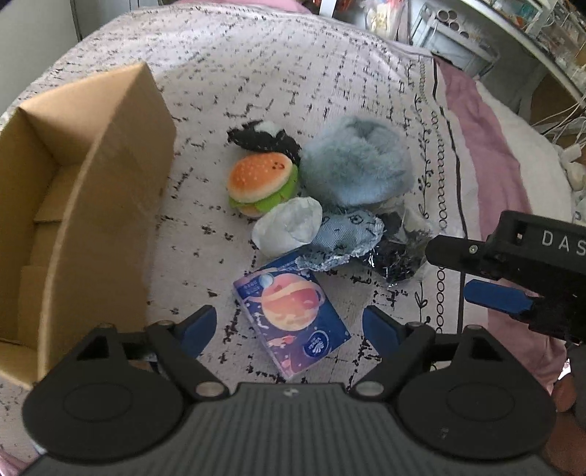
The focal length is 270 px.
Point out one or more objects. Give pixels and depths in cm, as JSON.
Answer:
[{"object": "planet-print tissue pack", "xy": [293, 314], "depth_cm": 15.9}, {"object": "burger plush", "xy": [261, 182], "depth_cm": 18.2}, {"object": "fluffy blue plush", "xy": [357, 164], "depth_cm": 17.9}, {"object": "patterned bedspread", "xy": [256, 73], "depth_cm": 28.7}, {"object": "white pouch", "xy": [289, 225], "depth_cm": 16.4}]

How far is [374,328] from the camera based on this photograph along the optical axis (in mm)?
118

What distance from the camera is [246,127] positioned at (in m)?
0.231

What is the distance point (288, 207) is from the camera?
0.170 meters

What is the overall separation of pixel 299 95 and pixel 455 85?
0.364 m

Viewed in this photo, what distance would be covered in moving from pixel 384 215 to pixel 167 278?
161 millimetres

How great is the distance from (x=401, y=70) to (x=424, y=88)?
52mm

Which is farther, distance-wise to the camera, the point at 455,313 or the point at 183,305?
the point at 455,313

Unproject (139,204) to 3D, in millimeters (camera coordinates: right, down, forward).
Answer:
(-94, -25, 151)

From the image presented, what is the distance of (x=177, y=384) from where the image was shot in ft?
0.200

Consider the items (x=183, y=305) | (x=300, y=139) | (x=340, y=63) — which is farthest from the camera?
(x=340, y=63)

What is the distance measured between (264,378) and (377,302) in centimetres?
10.1

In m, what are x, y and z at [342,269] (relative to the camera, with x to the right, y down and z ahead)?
(0.040, 0.020, 0.206)

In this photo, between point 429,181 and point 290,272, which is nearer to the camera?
point 290,272

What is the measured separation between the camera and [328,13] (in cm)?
55.8

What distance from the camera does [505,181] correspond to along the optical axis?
0.274 m

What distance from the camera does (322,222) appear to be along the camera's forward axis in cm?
19.0

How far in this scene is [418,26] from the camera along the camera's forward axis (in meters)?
0.699
